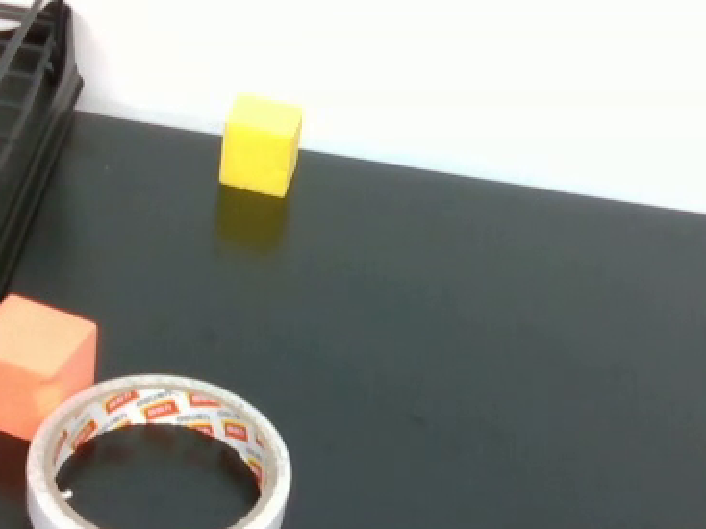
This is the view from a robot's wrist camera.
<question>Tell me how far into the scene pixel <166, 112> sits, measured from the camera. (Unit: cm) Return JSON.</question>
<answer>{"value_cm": 68.7}</answer>
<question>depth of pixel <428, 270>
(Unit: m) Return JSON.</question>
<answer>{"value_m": 0.591}</answer>
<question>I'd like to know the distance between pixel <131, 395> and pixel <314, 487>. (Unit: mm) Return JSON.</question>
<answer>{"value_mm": 81}</answer>
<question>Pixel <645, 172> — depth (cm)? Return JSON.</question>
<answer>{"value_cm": 69.8}</answer>
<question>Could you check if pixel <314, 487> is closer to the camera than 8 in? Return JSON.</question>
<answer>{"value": false}</answer>
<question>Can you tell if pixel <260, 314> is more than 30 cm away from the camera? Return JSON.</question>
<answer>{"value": true}</answer>
